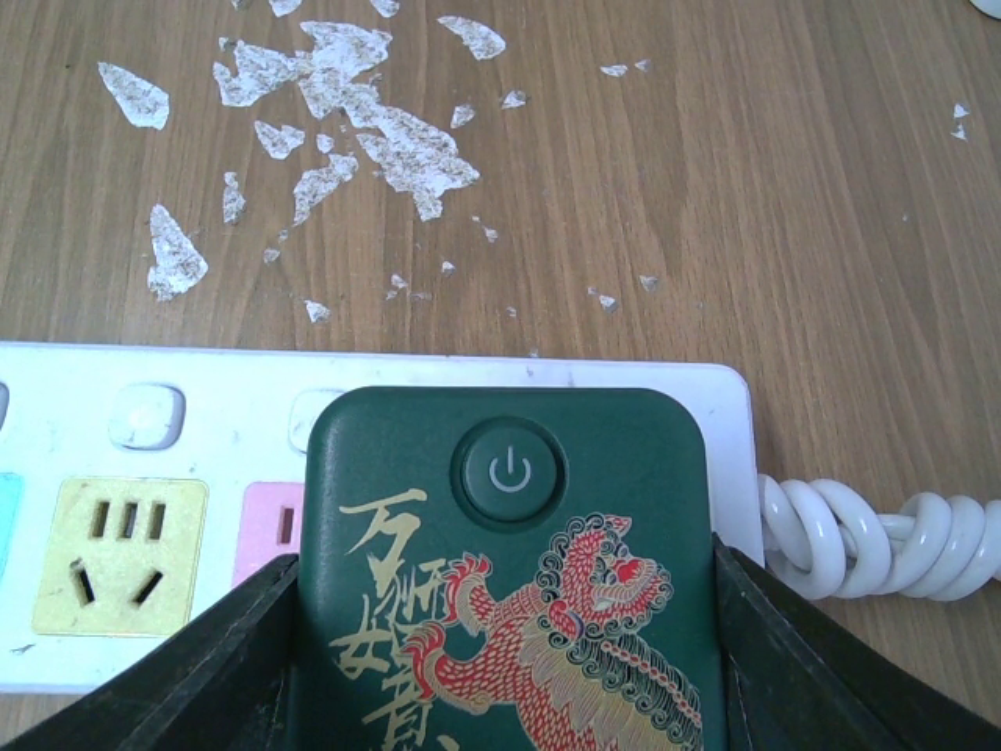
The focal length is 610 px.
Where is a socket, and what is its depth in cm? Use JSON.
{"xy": [119, 567], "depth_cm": 13.3}
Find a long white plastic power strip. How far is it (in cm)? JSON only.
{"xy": [252, 402], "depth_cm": 14.5}
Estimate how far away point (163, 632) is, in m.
0.130
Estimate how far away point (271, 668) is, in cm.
7.3
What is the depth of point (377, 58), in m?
0.216
